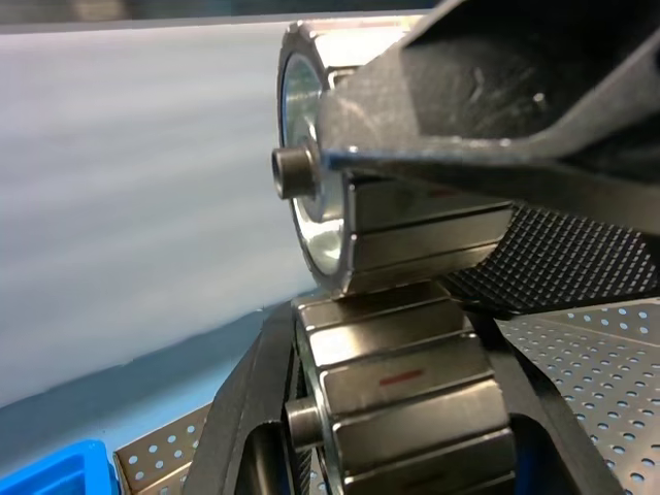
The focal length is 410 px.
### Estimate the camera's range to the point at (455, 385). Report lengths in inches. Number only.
2.5

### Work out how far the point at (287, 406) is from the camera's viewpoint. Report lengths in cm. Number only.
6.4

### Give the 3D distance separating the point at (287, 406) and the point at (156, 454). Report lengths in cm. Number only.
32.4

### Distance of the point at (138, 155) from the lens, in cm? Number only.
47.4

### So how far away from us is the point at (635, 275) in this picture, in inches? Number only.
3.2

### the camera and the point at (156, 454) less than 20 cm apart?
Nope.

